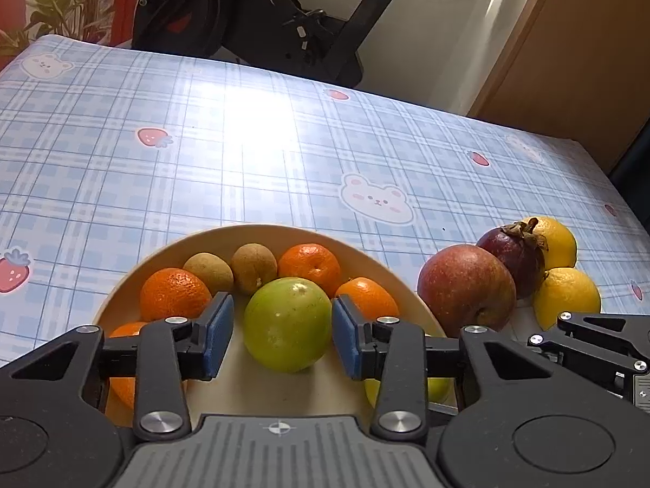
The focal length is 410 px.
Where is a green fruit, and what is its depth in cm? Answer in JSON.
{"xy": [287, 317], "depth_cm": 16.5}
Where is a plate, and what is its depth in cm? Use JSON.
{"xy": [245, 385], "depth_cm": 19.0}
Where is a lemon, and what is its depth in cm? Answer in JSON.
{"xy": [566, 290], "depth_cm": 23.7}
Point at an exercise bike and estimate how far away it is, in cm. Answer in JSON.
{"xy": [190, 11], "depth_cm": 102.1}
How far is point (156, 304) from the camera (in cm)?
17.6
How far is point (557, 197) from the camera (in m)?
0.422
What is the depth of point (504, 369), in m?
0.078
